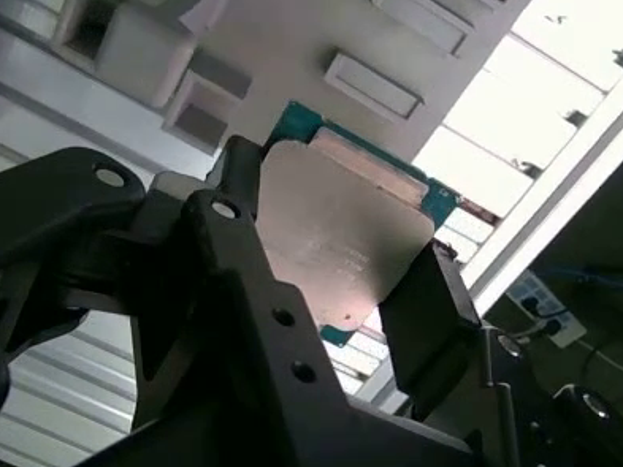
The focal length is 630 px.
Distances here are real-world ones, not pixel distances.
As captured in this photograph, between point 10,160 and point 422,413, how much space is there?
0.366 meters

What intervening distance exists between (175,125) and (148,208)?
0.243 metres

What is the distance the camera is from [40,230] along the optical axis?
84 mm

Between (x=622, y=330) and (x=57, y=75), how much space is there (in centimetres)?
137.8

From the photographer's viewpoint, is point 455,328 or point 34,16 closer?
point 455,328

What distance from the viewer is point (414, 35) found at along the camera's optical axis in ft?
1.139

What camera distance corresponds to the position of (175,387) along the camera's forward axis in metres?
0.092

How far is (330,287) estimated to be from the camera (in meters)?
0.151

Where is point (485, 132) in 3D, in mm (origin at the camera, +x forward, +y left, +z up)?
(382, -105, 61)

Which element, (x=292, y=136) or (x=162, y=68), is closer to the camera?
(x=292, y=136)

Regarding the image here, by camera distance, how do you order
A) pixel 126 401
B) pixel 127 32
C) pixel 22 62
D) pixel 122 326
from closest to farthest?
pixel 127 32
pixel 22 62
pixel 122 326
pixel 126 401

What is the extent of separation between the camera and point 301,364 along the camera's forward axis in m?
0.079

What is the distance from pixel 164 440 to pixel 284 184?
0.254 feet

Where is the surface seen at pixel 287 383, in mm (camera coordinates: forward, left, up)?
(74, 3, -18)

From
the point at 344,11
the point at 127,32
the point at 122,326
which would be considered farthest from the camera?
the point at 122,326

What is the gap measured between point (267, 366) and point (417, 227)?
0.077 m

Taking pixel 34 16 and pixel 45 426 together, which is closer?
pixel 34 16

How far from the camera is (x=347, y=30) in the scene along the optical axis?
1.148 ft

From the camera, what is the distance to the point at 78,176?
99 millimetres

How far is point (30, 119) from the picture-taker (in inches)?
15.30

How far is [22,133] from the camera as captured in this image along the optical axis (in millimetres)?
394

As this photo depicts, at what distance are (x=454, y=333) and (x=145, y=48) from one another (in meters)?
0.154

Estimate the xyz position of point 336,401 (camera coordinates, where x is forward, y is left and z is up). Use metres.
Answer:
(0.076, -0.003, -0.020)
